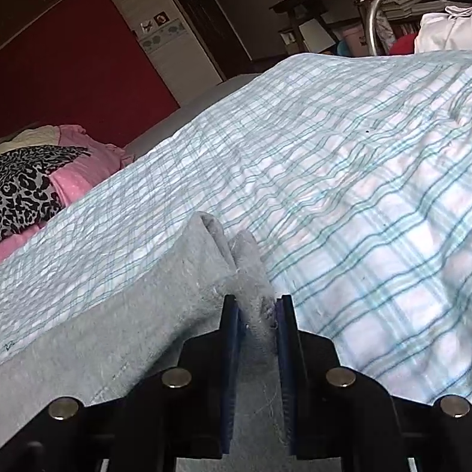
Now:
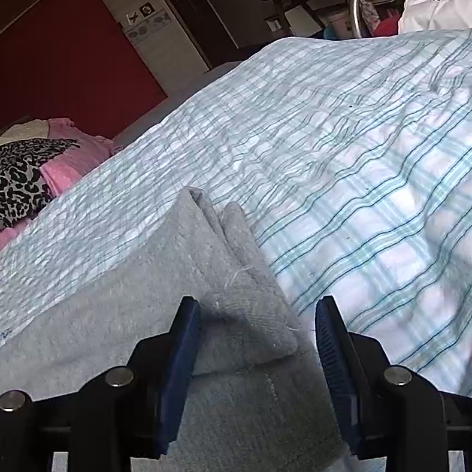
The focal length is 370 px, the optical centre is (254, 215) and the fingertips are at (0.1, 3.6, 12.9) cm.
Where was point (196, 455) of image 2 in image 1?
out of view
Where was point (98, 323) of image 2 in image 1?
[101, 348]
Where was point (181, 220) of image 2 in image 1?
[190, 245]
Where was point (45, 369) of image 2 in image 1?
[48, 389]
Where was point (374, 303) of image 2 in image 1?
[388, 349]
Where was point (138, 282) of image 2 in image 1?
[143, 306]
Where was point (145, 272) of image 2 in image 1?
[150, 295]
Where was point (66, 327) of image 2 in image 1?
[69, 349]
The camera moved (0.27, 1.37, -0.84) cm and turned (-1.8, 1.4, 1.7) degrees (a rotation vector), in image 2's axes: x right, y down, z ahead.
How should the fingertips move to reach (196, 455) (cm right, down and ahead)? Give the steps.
Same point in image 1: out of view, so can't triangulate
Depth by eye ~ 14.4 cm
Right of the camera ~ -2.7 cm
Down from the camera ~ 11.2 cm
From the fingertips = (right, down, depth) - fingertips = (-2.7, 11.2, 14.4) - (0.1, 3.6, 12.9) = (-2.8, 7.6, 1.5) cm
Would closing now pinch that exact spot? no
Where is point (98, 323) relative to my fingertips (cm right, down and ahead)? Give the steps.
Same point in image 1: (101, 348)
Lens distortion: too large to triangulate
Depth by eye ~ 27.0 cm
Right of the camera ~ -12.6 cm
Down from the camera ~ 8.8 cm
From the fingertips = (right, down, depth) - fingertips = (-12.6, 8.8, 27.0) - (0.1, 3.6, 12.9) = (-12.7, 5.2, 14.1) cm
Would closing now pinch that exact spot? no
